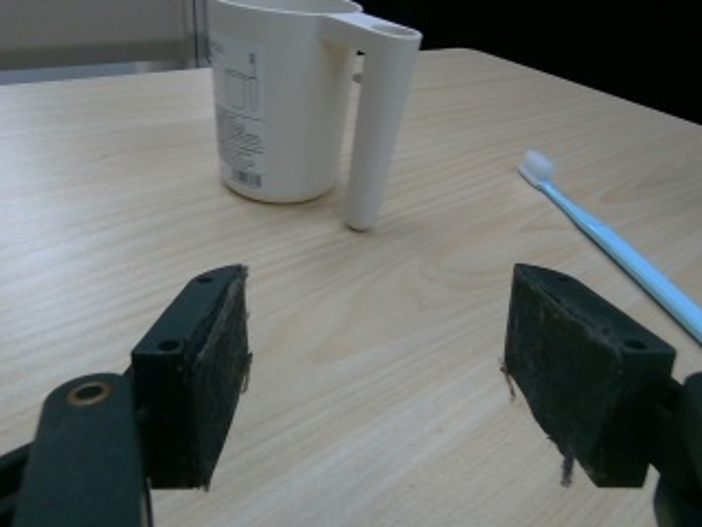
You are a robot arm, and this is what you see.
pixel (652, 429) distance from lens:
2.7 inches
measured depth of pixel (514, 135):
15.7 inches
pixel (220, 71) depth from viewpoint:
8.8 inches
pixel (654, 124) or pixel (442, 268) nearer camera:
pixel (442, 268)
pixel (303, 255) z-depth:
8.8 inches
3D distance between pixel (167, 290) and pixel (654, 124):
19.4 inches
